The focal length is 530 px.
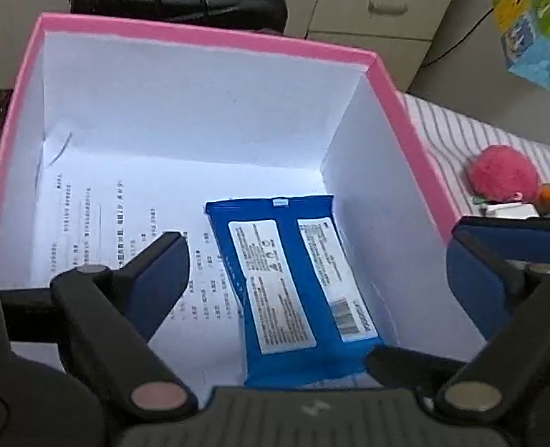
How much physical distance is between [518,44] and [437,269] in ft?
2.306

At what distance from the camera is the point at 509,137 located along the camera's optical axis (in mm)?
484

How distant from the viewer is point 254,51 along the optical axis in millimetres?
295

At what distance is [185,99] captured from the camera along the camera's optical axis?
31.5 cm

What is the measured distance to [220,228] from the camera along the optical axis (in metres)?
0.324

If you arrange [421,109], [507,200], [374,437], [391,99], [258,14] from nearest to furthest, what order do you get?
1. [374,437]
2. [391,99]
3. [507,200]
4. [421,109]
5. [258,14]

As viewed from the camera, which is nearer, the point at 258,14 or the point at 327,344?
the point at 327,344

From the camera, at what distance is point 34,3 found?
89.7cm

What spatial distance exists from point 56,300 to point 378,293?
9.33 inches

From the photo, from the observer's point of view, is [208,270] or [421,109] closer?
[208,270]

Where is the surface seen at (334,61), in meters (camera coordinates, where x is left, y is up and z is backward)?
(-0.035, 0.096, -0.308)

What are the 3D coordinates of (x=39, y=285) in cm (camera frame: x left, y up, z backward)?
(12.9, -3.9, -27.5)

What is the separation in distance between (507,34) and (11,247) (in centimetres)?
87.0

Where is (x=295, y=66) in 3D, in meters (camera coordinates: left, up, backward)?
(-0.012, 0.092, -0.307)

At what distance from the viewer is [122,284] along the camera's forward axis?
0.112m

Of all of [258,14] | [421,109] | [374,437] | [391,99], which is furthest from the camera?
[258,14]

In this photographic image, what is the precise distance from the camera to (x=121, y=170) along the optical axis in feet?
1.109

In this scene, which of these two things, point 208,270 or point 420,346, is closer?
point 420,346

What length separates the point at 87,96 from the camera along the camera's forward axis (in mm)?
301

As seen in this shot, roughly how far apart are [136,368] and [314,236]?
0.261 m

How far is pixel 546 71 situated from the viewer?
2.600 feet

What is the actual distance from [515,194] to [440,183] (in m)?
0.180

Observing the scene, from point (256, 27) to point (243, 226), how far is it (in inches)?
23.13
